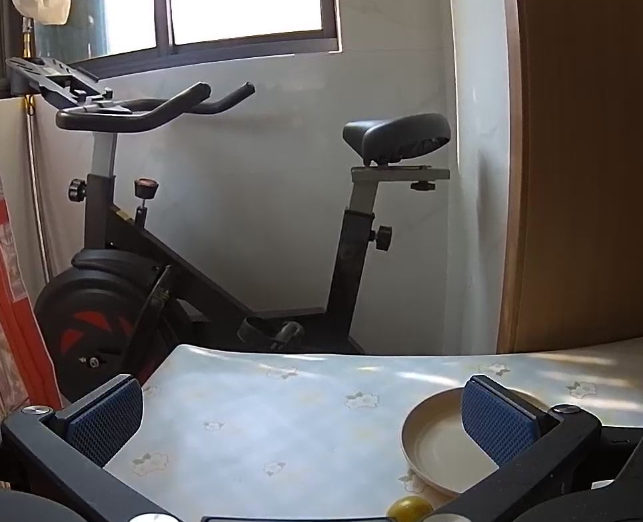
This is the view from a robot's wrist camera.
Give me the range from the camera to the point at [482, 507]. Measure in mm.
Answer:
65 millimetres
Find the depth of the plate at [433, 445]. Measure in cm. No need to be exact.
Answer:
54 centimetres
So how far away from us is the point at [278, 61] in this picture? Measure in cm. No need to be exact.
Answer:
120 centimetres
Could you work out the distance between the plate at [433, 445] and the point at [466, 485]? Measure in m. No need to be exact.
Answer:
0.08 metres
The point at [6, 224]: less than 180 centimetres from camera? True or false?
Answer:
true
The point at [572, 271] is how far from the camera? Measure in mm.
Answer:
708 millimetres
